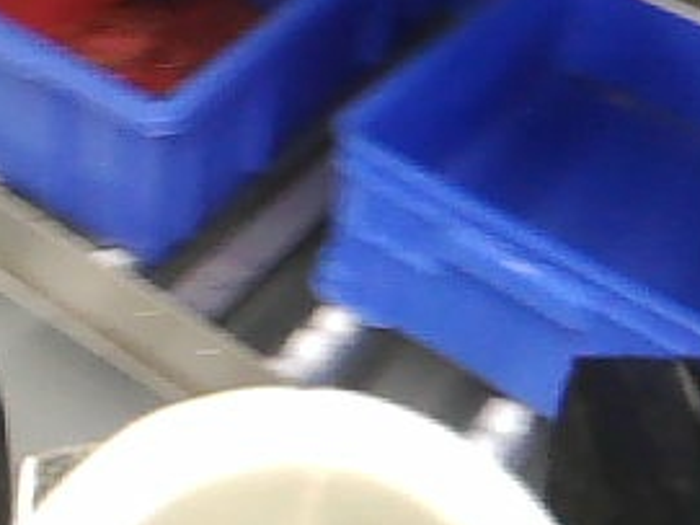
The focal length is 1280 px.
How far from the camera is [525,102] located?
3.860 ft

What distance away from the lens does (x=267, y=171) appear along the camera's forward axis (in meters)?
1.082

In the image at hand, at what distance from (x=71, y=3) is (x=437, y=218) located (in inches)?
17.76

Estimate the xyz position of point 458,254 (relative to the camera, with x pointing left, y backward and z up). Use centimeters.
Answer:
(-7.6, -90.9, 0.6)

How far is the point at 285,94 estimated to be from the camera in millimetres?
1047

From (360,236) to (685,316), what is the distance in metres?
0.233

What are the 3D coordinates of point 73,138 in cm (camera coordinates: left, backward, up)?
(21.6, -98.8, 9.6)

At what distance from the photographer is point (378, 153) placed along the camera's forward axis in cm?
87.3

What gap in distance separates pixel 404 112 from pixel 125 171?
218 mm

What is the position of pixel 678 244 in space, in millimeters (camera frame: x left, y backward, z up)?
(-270, -1080, 17)

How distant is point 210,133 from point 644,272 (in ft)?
1.210

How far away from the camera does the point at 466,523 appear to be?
0.335ft

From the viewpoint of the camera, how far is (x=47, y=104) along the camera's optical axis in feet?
3.211

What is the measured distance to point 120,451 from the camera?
11.2 cm

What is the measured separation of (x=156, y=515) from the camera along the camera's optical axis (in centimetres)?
10.5

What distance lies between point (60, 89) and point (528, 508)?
0.869 metres

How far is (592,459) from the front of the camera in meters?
0.111
